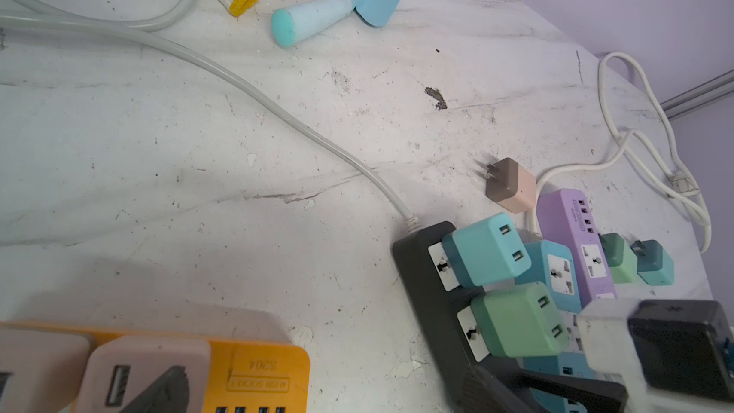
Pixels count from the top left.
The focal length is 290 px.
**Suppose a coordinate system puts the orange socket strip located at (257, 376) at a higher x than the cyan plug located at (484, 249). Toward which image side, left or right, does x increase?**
left

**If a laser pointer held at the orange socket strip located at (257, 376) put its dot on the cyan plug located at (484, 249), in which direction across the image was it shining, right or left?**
right

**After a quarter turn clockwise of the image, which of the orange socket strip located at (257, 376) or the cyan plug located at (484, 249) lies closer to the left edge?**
the orange socket strip

